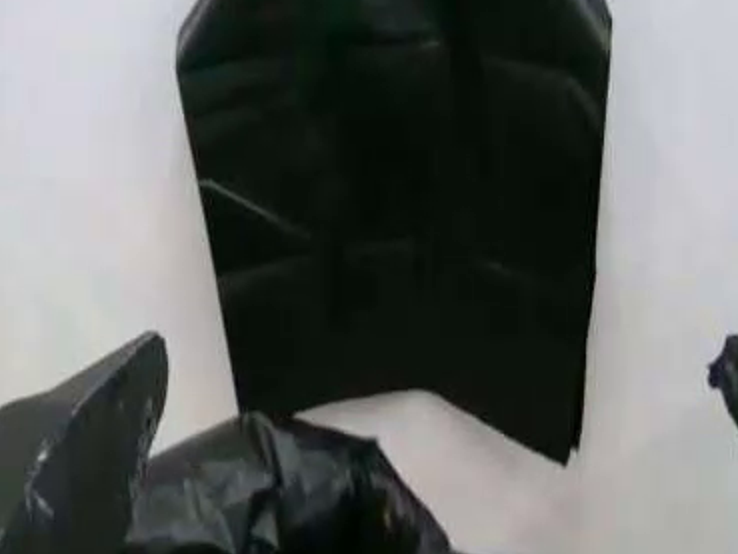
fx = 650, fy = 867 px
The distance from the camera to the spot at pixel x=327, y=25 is 0.466 m.
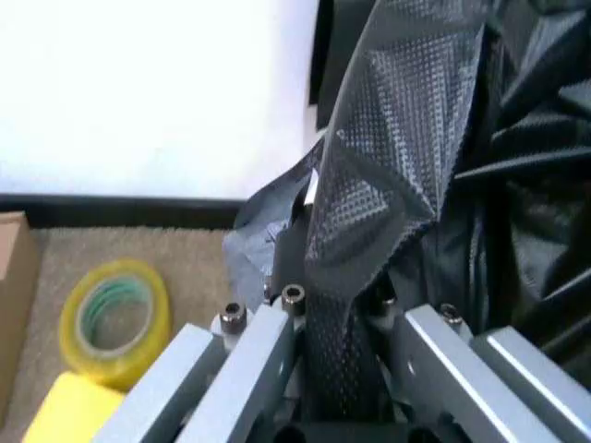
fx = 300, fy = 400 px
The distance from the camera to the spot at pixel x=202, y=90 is 0.365 m.
